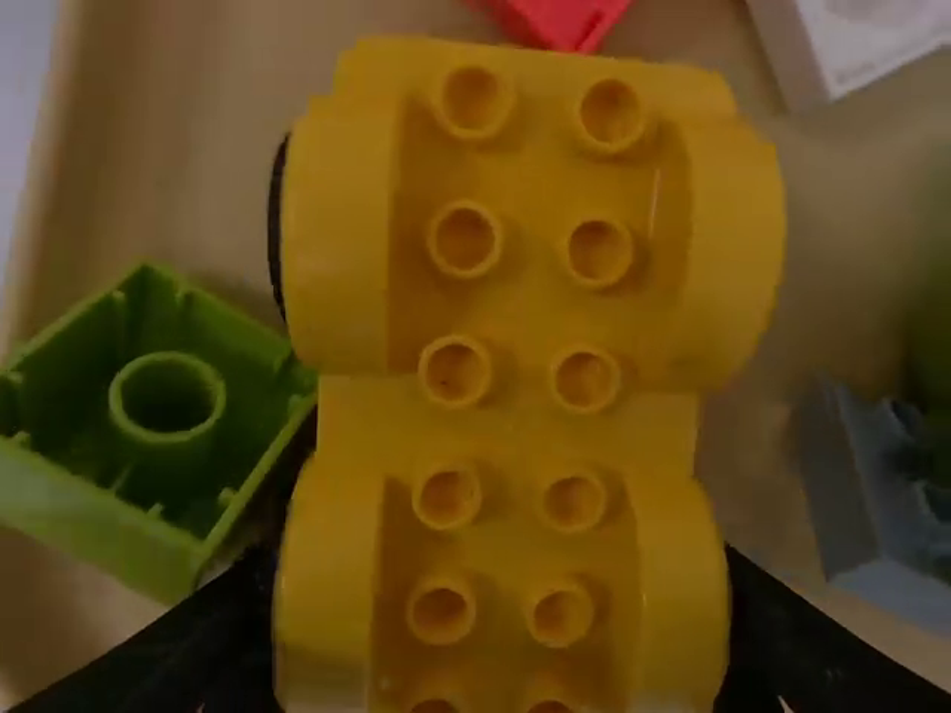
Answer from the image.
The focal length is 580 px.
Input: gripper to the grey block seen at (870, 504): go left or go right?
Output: right
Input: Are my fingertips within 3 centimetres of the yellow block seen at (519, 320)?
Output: No
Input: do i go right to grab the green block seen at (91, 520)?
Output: No
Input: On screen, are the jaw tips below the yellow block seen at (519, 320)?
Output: Yes
